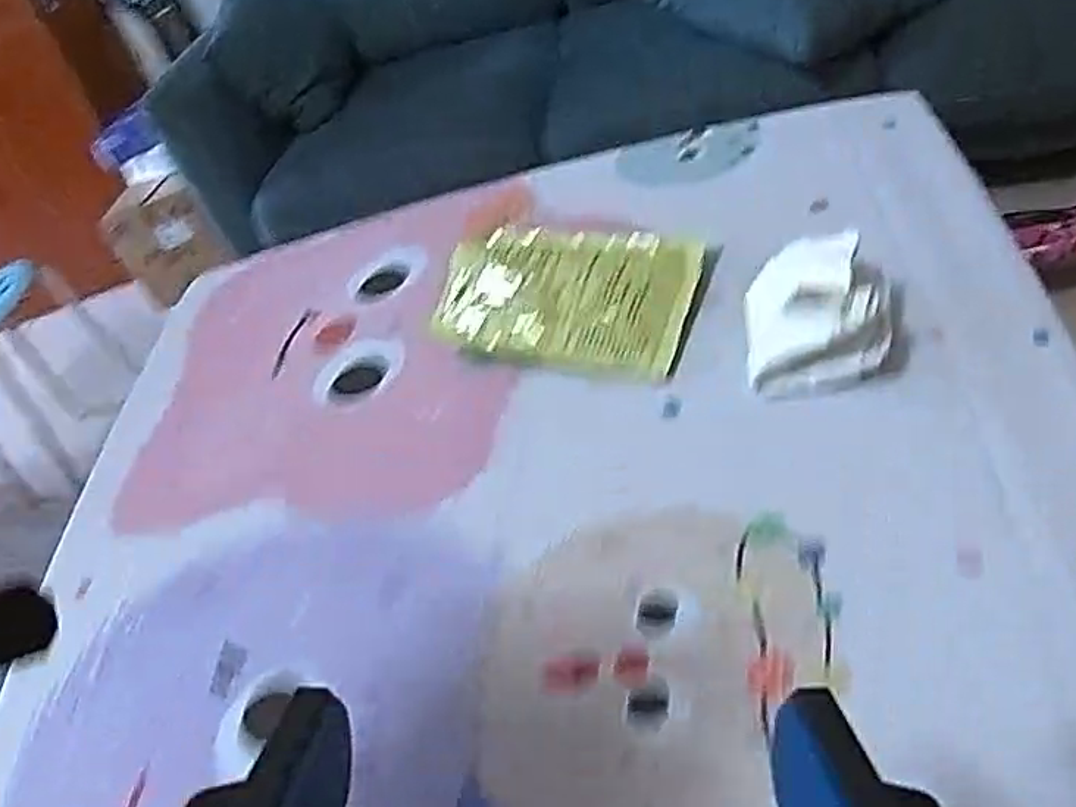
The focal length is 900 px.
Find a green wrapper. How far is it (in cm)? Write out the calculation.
Pixel: (553, 297)
Edges: (446, 277), (691, 312)
Apparent size = sqrt((691 - 446)^2 + (312 - 277)^2) = 247 px
Physical size: about 14.7 cm
Depth = focal length * physical size / apparent size = 900 * 14.7 / 247 = 53.6 cm
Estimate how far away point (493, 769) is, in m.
0.354
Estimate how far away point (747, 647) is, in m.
0.358
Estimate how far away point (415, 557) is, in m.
0.448
